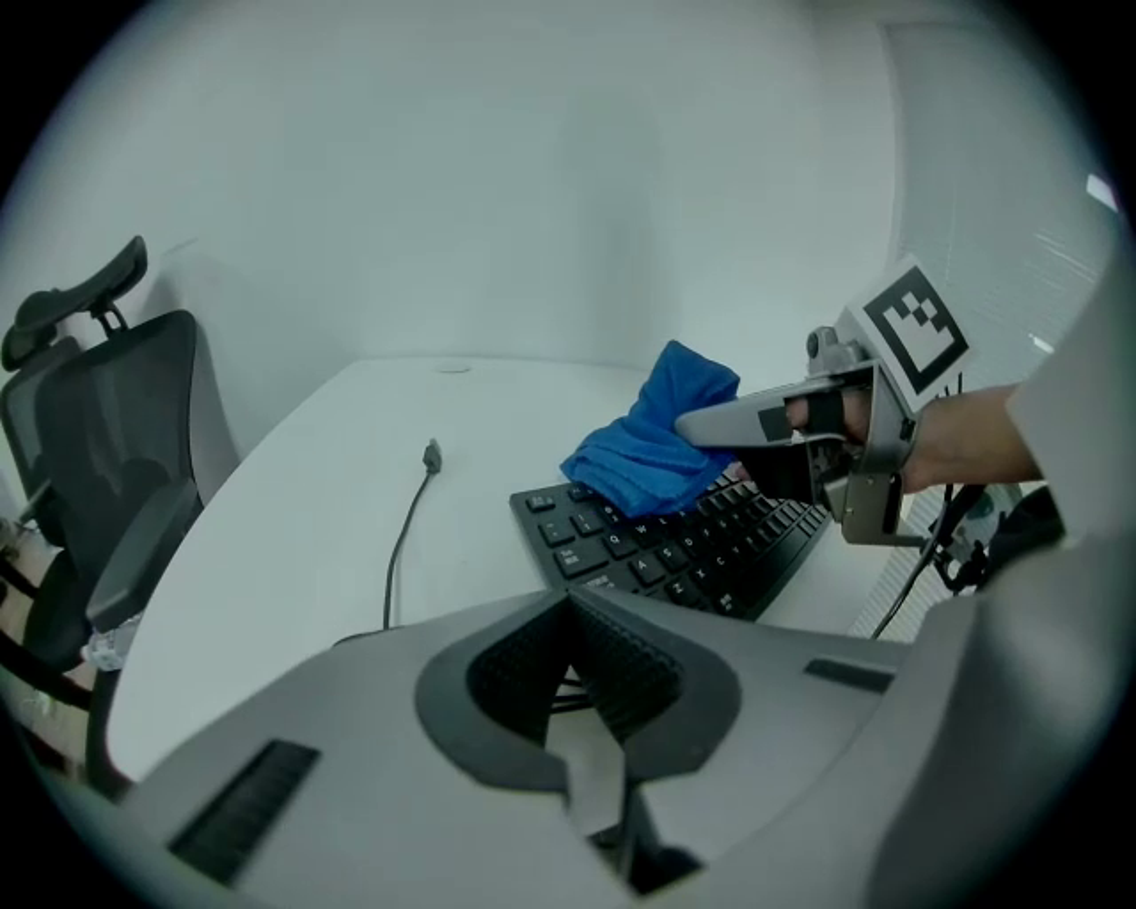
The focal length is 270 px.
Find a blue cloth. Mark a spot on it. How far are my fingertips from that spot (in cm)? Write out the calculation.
Where the fingertips would meet: pixel (588, 577), depth ≈ 11.0 cm
Blue cloth: pixel (636, 462), depth ≈ 17.4 cm
Forward = object depth − fingertip depth = 17.4 − 11.0 = 6.4 cm
Right of the fingertips ≈ 3.6 cm
Down from the fingertips ≈ -4.8 cm
Total distance = √(forward² + right² + down²) = √(6.4² + 3.6² + (-4.8)²) = 8.8 cm
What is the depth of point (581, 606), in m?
0.09
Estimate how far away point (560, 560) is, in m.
0.14
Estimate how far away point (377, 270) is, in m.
0.36
